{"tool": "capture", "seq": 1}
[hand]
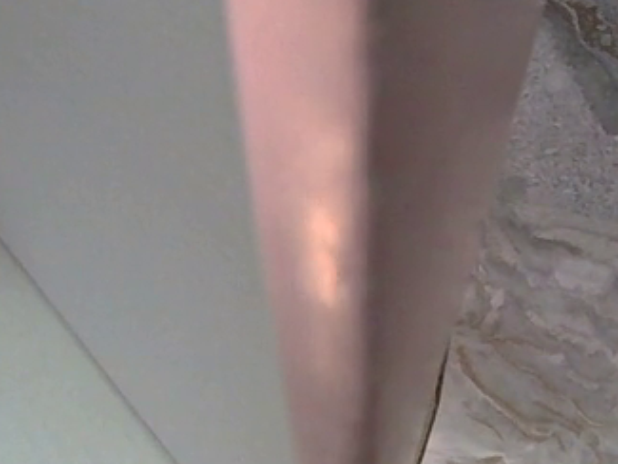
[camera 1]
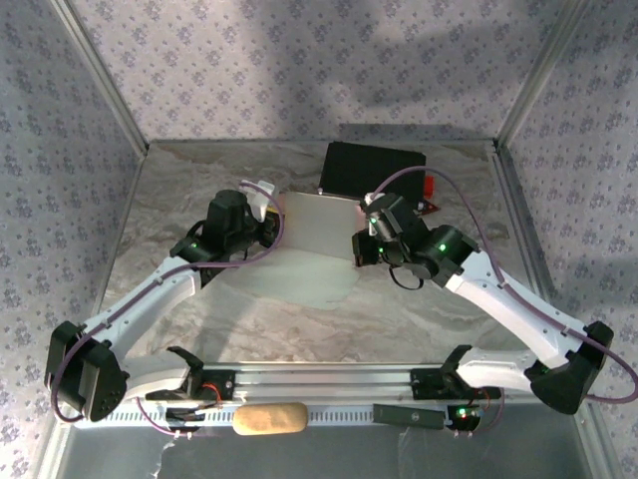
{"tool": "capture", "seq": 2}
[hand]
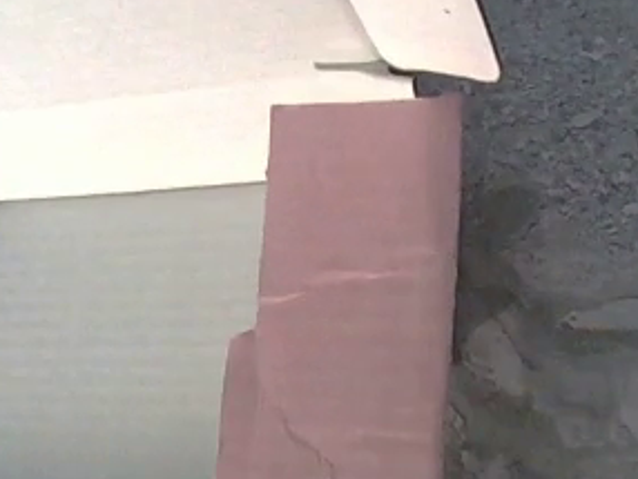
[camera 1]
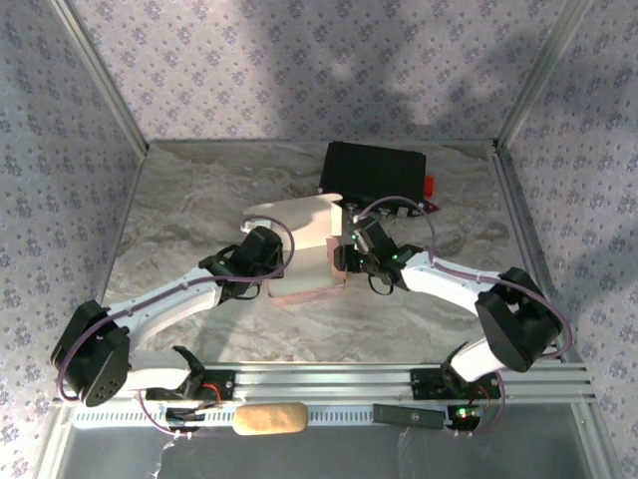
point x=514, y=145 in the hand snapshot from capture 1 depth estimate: 34 cm
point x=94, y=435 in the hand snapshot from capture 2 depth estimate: 19 cm
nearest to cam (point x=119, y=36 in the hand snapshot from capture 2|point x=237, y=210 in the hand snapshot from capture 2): point x=119, y=36 in the hand snapshot from capture 2
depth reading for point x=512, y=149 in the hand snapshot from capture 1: 34 cm
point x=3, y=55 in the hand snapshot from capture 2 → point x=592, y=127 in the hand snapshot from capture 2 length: 11 cm
